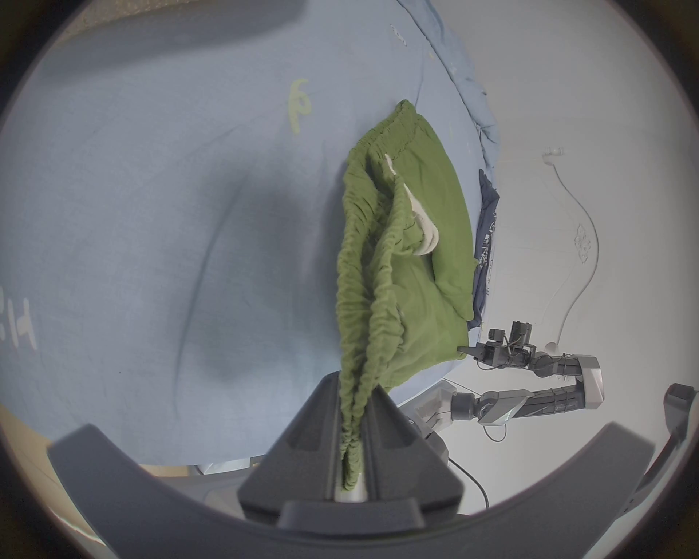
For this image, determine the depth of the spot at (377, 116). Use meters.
about 0.163 m
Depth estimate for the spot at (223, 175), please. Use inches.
about 3.3 in
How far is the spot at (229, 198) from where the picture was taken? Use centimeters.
about 9.0 cm
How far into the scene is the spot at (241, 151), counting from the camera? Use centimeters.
about 8.8 cm
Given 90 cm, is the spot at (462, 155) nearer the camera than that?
yes
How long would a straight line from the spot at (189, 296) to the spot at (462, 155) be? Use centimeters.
about 60.3 cm
